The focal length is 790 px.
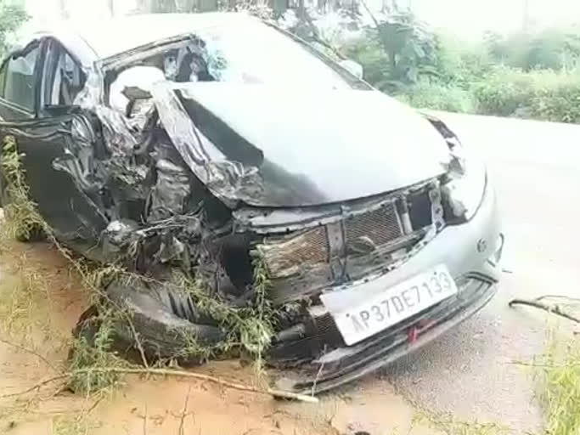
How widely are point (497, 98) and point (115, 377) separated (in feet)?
23.9

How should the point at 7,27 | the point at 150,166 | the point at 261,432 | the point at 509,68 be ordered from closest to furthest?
the point at 261,432 < the point at 150,166 < the point at 509,68 < the point at 7,27

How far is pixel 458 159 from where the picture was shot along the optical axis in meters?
3.86

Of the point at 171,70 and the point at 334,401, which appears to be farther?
the point at 171,70

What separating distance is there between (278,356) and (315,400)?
0.24 meters

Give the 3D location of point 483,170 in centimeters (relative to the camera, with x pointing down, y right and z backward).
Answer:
(-24, 97, -394)

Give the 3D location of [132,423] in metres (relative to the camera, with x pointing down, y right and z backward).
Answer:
(0.81, -0.62, -3.11)

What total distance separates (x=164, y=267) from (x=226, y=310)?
1.33 ft

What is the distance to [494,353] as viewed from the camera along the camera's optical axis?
3655mm

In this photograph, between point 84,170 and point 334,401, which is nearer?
point 334,401

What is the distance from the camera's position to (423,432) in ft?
9.80

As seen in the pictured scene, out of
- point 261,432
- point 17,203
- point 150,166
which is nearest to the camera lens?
point 261,432

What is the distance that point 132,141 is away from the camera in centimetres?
368

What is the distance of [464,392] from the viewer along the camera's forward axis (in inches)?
130

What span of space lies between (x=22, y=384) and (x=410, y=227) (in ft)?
6.07

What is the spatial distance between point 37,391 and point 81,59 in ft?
6.18

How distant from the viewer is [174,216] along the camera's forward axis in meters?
3.38

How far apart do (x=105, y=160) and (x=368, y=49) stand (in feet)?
24.6

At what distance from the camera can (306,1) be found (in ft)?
35.6

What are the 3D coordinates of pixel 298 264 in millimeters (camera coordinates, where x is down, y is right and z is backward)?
(187, 34, -3131)

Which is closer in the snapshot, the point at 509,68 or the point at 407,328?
the point at 407,328

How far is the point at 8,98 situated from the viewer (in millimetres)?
5249

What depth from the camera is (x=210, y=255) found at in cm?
334
